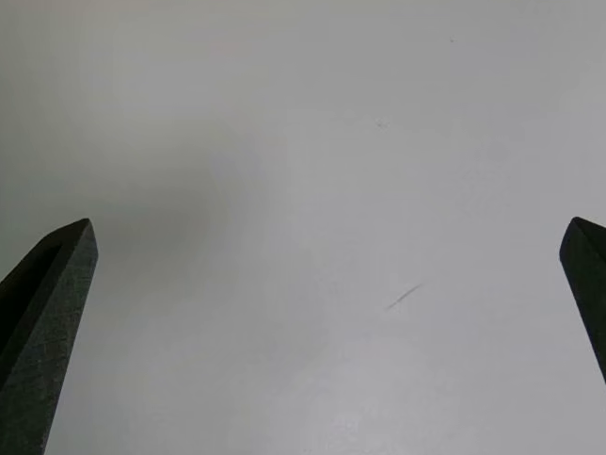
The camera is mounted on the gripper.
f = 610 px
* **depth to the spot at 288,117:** 30.6 centimetres
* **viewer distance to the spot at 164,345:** 28.2 centimetres
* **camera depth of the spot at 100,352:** 27.7 centimetres
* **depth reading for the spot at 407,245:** 30.9 centimetres
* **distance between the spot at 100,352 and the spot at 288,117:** 14.5 centimetres
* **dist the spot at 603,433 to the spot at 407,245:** 14.2 centimetres
